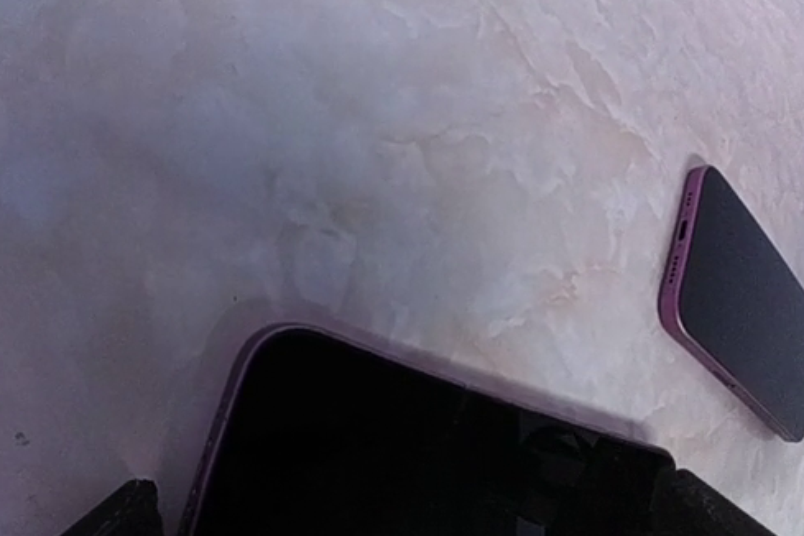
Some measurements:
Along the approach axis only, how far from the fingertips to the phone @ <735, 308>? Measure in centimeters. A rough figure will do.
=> 10 cm or so.
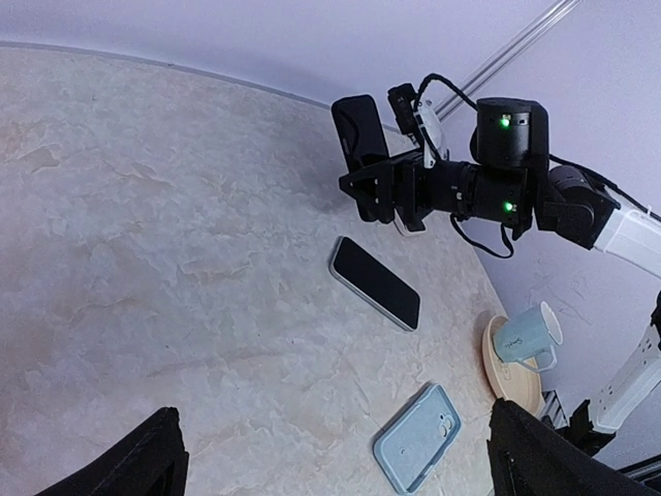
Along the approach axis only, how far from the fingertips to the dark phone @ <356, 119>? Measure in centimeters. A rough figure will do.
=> 38 cm or so.
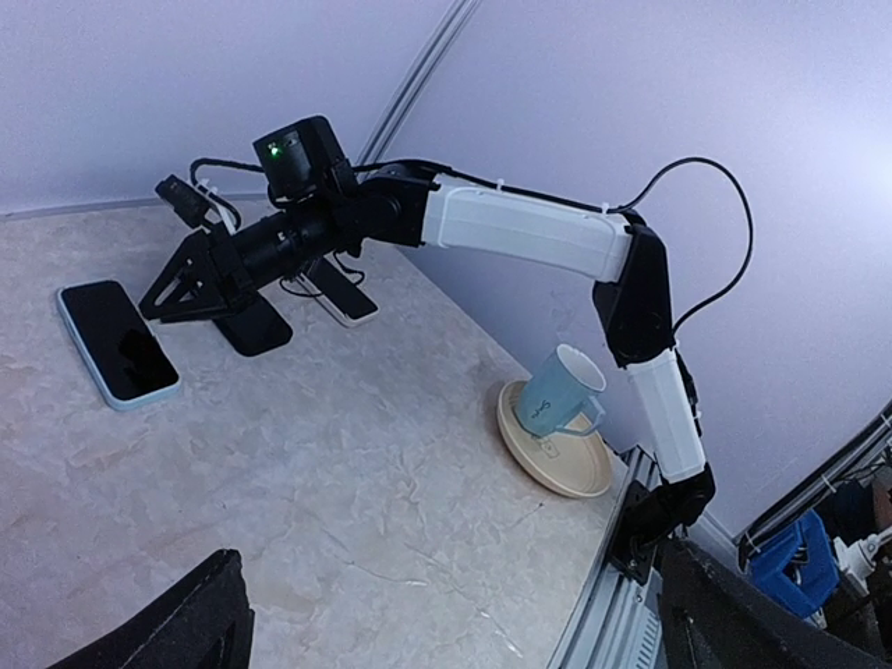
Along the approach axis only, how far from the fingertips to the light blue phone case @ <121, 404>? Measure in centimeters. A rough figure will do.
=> 22 cm or so.
